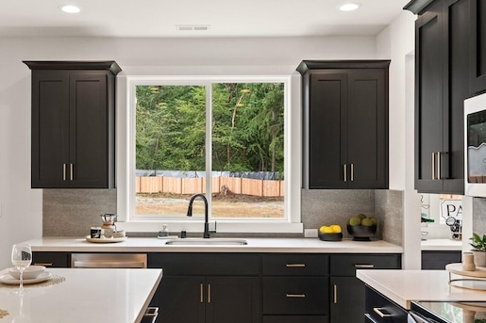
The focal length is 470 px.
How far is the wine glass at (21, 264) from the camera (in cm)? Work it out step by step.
Edge pixels: (21, 243), (21, 292)
True size ≈ 21.2 cm
Apparent size = 292 - 243 = 49 px
Depth = focal length · true size / apparent size = 470 · 21.2 / 49 = 203.3 cm
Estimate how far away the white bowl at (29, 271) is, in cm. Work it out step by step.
Edge pixels: (8, 273), (45, 269)
True size ≈ 17.5 cm
Apparent size = √((45 - 8)² + (273 - 269)²) = 37 px
Depth = focal length · true size / apparent size = 470 · 17.5 / 37 = 222.3 cm
